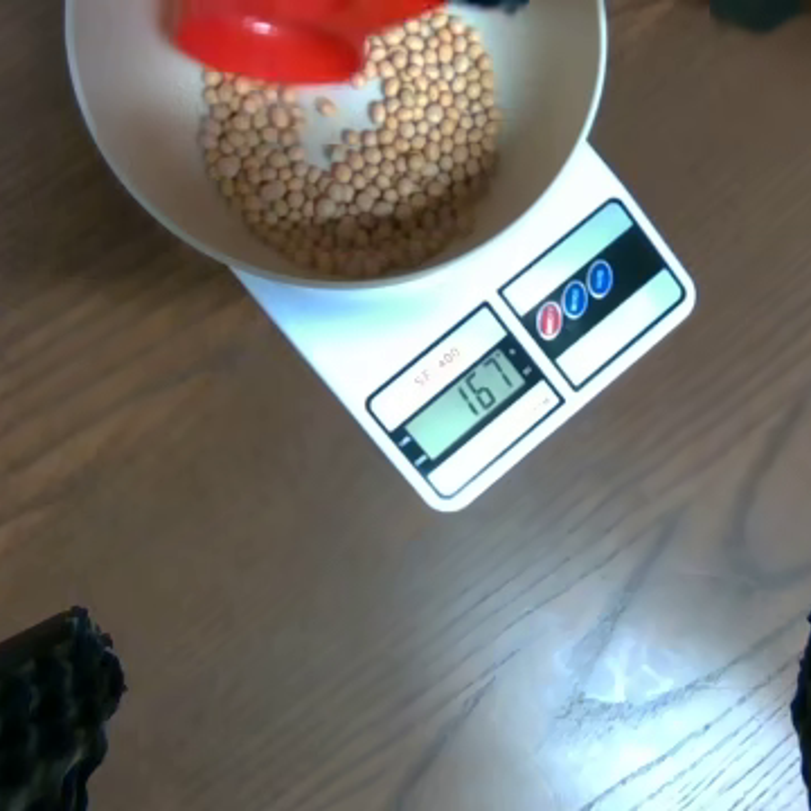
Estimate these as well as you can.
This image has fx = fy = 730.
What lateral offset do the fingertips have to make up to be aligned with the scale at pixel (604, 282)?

Right by 6.1 centimeters

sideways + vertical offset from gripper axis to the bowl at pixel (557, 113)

Right by 3.3 centimeters, up by 5.2 centimeters

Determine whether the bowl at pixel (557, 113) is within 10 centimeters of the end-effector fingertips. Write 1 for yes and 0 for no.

0

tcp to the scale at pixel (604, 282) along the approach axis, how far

23.8 centimeters

